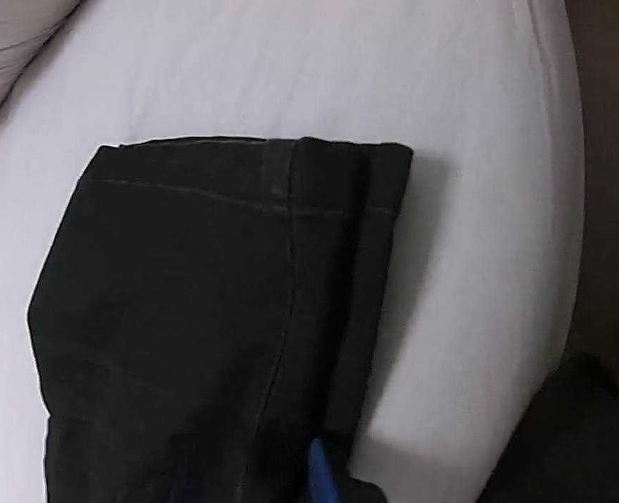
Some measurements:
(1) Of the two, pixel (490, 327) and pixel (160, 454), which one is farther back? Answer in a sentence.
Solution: Given pixel (490, 327) and pixel (160, 454), the farther one from the lens is pixel (160, 454).
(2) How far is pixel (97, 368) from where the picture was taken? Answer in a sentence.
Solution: The camera is separated from pixel (97, 368) by 6.4 inches.
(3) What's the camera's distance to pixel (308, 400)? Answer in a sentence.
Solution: Measured from the camera, pixel (308, 400) is 4.4 inches away.
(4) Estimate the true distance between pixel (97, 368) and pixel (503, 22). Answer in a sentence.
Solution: The estimated distance from pixel (503, 22) to pixel (97, 368) is 7.6 inches.
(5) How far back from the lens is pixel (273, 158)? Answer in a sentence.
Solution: Pixel (273, 158) is at a depth of 5.2 inches.
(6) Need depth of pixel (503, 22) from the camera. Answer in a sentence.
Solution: The distance from the camera to pixel (503, 22) comes out to 4.0 inches.
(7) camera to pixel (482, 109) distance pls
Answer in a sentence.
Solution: The z-distance from the camera to pixel (482, 109) is 4.1 inches.
